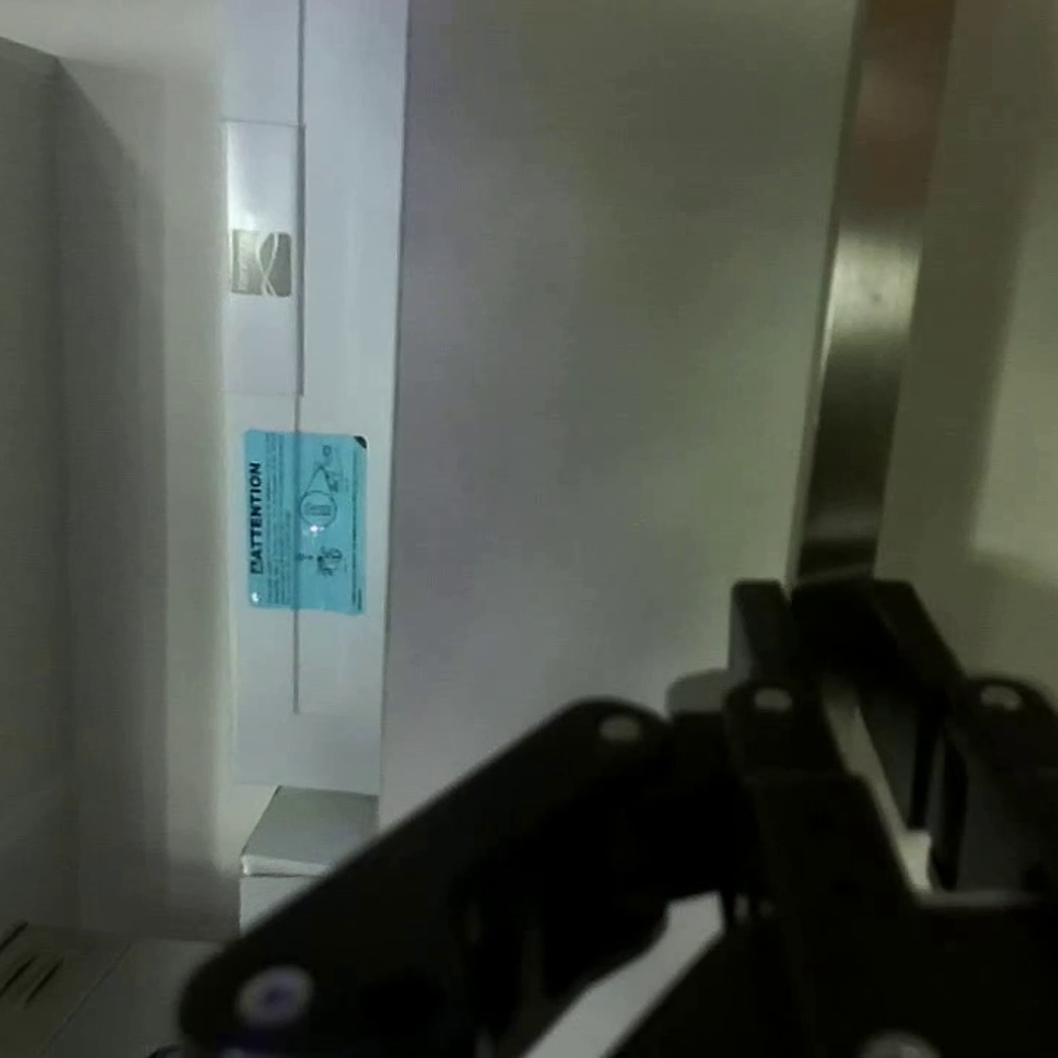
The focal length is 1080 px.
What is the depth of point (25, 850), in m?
1.03
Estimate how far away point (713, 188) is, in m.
0.19
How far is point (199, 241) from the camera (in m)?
0.97
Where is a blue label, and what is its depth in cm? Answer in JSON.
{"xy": [304, 468], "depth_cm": 54.0}
